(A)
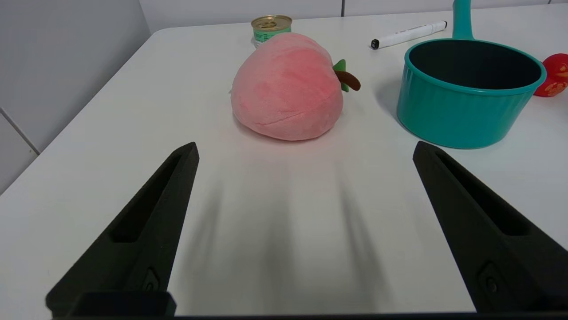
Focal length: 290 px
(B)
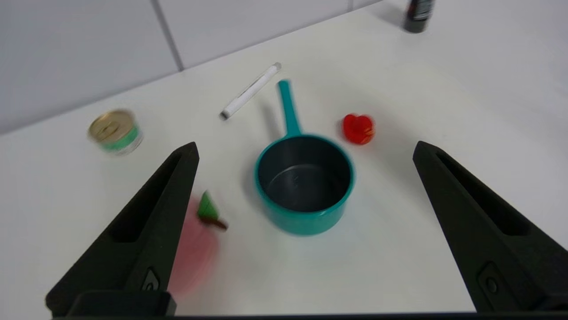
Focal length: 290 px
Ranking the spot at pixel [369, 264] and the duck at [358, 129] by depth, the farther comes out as the duck at [358, 129].
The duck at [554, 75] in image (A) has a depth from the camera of 301 millimetres.
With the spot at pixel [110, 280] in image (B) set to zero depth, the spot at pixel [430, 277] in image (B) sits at 239 millimetres.
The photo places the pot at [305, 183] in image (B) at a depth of 376 millimetres.
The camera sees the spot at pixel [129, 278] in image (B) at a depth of 64 millimetres.
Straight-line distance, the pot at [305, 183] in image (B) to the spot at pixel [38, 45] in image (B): 443 millimetres.
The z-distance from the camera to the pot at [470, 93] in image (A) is 222 millimetres.
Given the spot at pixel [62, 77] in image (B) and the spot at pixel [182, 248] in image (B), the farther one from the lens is the spot at pixel [62, 77] in image (B).
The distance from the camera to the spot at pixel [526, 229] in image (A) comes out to 75 millimetres.
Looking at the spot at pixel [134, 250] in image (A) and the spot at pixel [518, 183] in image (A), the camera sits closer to the spot at pixel [134, 250] in image (A).
